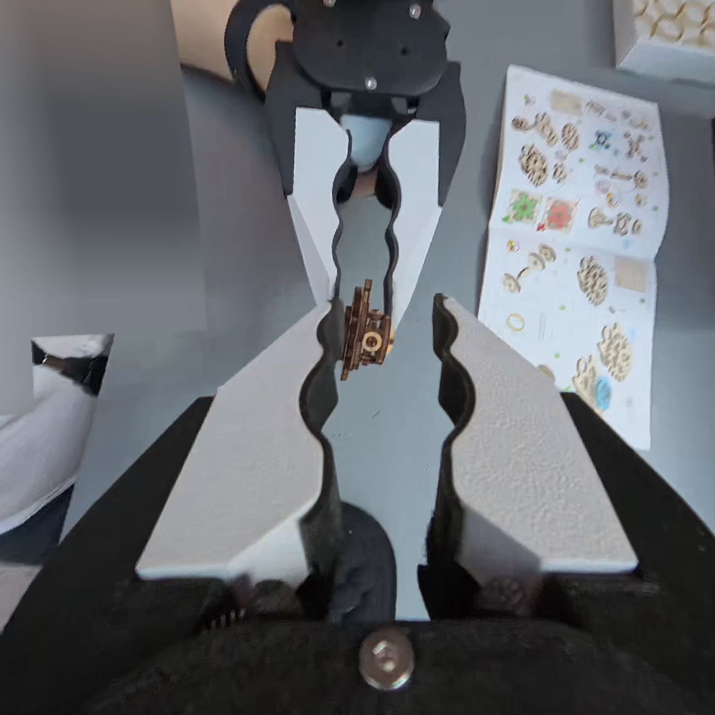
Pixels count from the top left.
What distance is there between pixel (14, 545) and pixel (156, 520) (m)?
0.492
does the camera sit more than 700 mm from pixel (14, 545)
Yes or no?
no
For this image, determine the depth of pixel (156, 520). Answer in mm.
73
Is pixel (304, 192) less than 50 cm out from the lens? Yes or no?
yes
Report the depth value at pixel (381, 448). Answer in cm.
31.1
